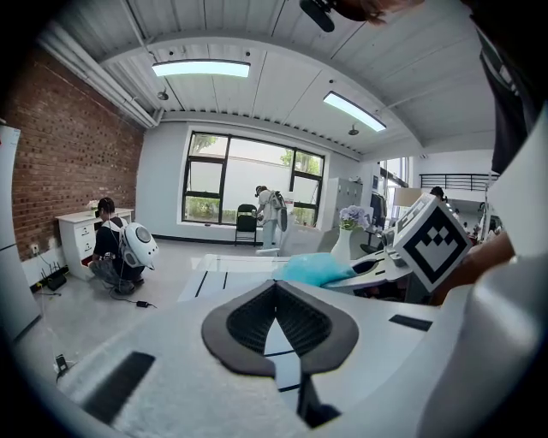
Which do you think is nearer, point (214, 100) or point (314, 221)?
point (214, 100)

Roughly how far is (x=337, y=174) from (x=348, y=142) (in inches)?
35.83

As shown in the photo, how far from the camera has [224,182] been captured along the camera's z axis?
286.9cm

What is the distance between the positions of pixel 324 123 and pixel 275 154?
138.0cm

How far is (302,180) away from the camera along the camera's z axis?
341.4cm

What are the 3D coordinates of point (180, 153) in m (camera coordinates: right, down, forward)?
(-2.031, -1.351, 2.289)

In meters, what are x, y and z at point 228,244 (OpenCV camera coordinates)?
(-1.041, 0.649, 2.815)

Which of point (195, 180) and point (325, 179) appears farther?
point (325, 179)

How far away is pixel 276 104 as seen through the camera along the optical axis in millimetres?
1955

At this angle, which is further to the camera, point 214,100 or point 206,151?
point 206,151

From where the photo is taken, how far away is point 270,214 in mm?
2272

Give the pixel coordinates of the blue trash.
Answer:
(312,267)

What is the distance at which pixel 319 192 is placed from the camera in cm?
356.9

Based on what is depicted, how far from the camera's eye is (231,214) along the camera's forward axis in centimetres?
302.5

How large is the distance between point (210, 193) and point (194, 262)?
1.625m

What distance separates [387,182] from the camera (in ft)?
13.712

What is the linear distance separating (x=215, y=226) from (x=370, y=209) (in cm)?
407.9

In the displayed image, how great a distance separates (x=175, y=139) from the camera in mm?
2202
